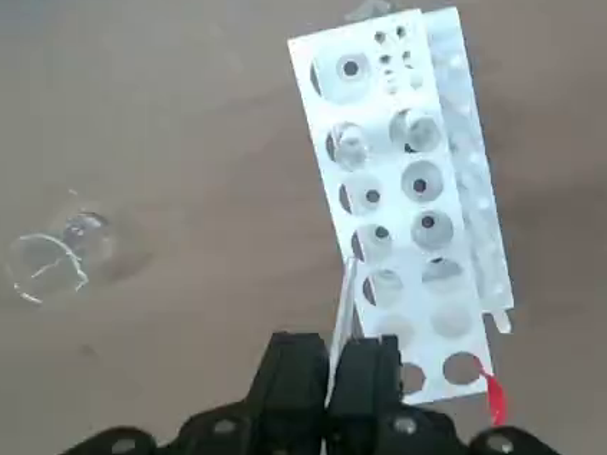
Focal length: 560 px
What distance separates pixel [428, 286] from the camera? Answer in cm.
About 31.1 cm
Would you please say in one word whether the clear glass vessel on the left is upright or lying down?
Lying
which one is more distant pixel [531, 58] or the test-tube rack seen at [408, 220]
Pixel [531, 58]
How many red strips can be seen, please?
One
How far does the camera sit from pixel [162, 69]? Answer in cm.
About 39.0 cm
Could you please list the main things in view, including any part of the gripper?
White rack with holes, clear glass vessel, thin rod, red strip, black gripper
